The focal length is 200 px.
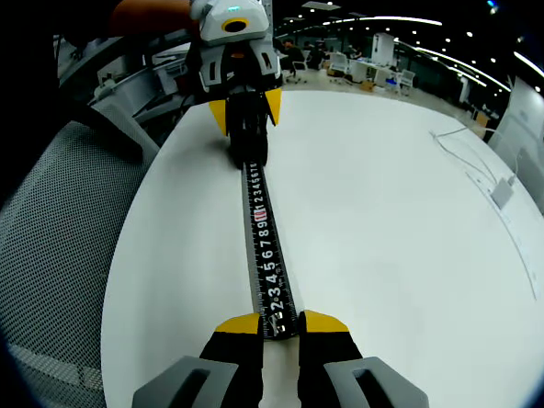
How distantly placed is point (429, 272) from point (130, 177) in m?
0.406

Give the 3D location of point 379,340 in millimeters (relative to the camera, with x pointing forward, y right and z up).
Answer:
(97, 75, -96)

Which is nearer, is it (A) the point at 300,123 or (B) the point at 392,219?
(B) the point at 392,219

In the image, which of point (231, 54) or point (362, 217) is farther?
point (231, 54)

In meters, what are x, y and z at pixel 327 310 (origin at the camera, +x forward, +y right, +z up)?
(0.119, 0.039, -0.075)

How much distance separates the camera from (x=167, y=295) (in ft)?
0.429

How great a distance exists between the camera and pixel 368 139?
0.287 meters

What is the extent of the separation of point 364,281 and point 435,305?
75 millimetres

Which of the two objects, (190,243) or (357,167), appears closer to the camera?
(190,243)

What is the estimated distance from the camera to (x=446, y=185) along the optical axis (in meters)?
0.209

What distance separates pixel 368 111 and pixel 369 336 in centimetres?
46.1

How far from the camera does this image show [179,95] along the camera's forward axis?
94.3 cm

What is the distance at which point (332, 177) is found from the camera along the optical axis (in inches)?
8.54

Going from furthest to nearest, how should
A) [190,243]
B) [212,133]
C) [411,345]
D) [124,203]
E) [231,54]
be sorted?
1. [212,133]
2. [124,203]
3. [231,54]
4. [190,243]
5. [411,345]

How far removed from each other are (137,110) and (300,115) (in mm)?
1123

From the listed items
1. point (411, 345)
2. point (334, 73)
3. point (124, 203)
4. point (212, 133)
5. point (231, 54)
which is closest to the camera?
point (411, 345)

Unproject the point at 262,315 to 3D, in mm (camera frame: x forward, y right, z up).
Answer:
(110, -7, -71)

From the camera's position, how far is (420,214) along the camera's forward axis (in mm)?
173

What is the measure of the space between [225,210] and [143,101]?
1.275m

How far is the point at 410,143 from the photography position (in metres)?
0.287

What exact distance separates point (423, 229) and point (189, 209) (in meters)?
0.251

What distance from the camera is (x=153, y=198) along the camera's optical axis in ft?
0.709

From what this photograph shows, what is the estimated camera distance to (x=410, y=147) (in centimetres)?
27.7
